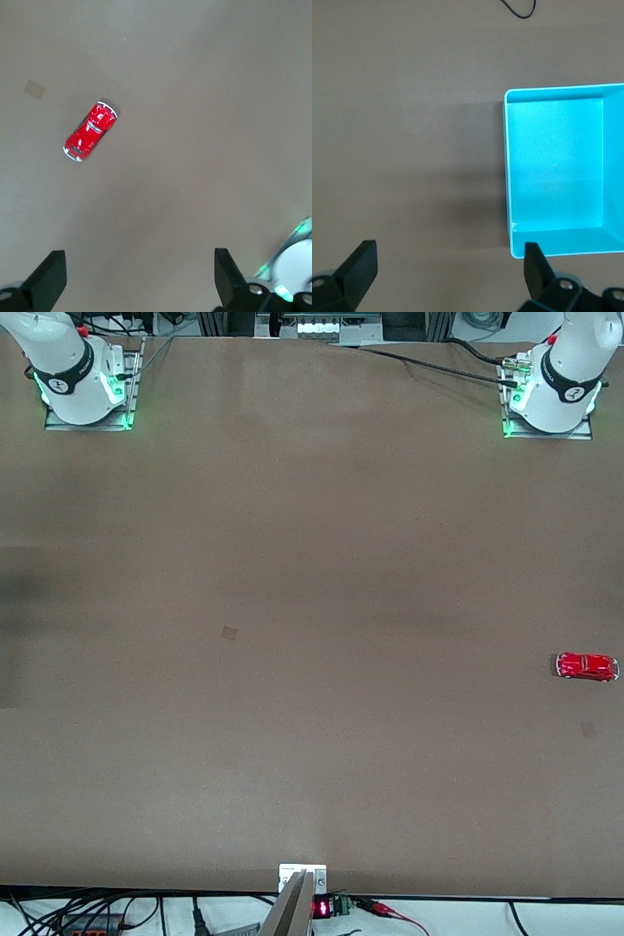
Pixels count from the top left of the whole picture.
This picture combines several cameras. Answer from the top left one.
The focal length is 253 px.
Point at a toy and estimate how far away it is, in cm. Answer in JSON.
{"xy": [91, 131], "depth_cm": 43.9}
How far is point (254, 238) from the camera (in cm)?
59.8
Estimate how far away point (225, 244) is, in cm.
58.8
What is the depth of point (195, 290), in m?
0.610
